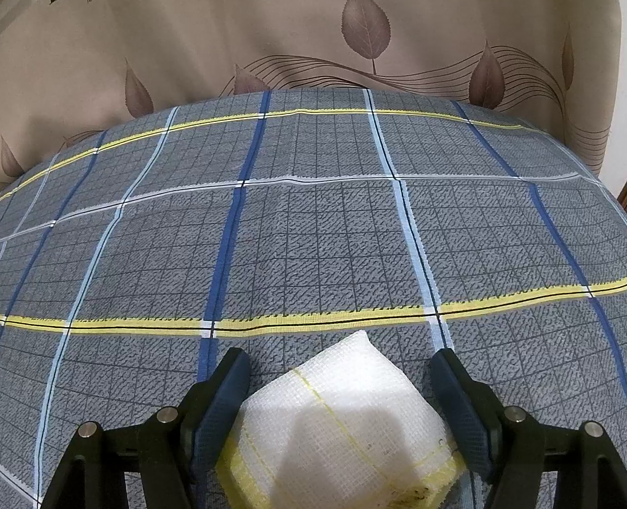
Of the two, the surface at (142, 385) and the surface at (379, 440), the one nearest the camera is the surface at (379, 440).
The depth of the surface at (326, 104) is two hundred seventy-five millimetres.
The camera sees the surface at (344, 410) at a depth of eighty-nine millimetres.
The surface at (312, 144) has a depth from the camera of two hundred thirty-one millimetres.
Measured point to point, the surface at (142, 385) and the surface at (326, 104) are two hundred seventy-nine millimetres apart.
